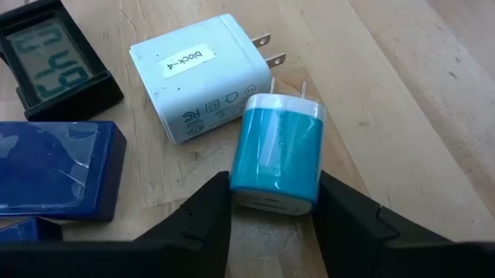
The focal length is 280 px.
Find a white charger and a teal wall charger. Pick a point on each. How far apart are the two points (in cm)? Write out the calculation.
White charger: at (197, 76), depth ≈ 9.7 cm
Teal wall charger: at (276, 155), depth ≈ 8.7 cm
Gap across the image ≈ 3.7 cm
Depth gap = 9.7 − 8.7 = 1.0 cm
Distance = √(gap across the image² + depth gap²) = √(3.7² + 1.0²) = 3.8 cm
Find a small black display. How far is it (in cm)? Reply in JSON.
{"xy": [47, 55], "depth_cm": 12.1}
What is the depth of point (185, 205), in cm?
7.5
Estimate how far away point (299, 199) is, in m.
0.085
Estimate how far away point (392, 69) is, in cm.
14.2
